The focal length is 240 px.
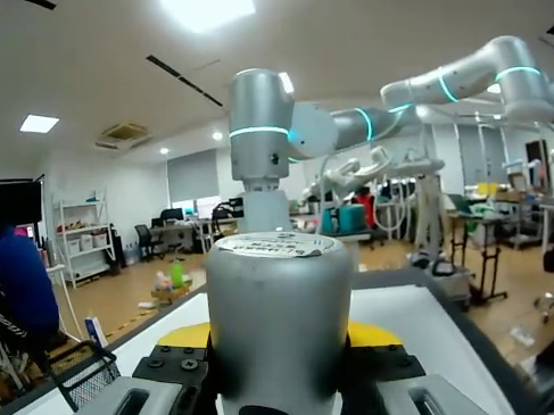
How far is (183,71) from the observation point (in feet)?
7.63

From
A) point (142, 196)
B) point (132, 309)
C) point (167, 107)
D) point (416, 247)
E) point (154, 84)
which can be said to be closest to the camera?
point (416, 247)

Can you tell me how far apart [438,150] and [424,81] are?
465.6 centimetres

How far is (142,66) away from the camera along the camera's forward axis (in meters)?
2.00

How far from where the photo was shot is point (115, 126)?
3.24m

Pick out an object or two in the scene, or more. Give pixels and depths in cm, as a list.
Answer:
- probe [278, 315]: 6.4 cm

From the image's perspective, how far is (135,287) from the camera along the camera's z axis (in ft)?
10.01

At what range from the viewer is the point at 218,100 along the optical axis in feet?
10.85

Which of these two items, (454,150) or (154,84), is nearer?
(154,84)

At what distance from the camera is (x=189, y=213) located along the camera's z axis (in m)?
5.52

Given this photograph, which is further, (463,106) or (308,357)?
(463,106)

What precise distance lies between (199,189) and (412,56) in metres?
5.02

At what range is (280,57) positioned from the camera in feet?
7.81

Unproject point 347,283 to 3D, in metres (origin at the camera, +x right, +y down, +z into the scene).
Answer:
(0.023, 0.025, 0.074)

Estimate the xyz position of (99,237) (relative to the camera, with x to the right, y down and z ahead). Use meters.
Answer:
(-3.498, 0.523, 3.778)

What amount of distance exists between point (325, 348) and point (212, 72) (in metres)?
3.06

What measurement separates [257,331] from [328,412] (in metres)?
0.05

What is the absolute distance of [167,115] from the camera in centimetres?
344.0
